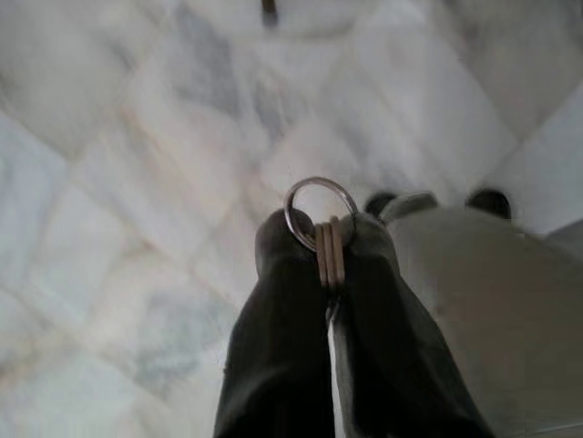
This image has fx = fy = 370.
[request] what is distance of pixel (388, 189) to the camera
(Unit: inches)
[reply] 23.0 inches.
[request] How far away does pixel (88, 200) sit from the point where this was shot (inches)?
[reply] 25.1 inches.
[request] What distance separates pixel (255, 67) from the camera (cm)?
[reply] 57.4 centimetres.
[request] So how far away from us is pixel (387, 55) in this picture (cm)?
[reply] 55.8 centimetres.
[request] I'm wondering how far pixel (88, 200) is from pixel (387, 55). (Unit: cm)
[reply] 54.9 centimetres.
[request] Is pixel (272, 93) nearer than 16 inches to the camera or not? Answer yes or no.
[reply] No.
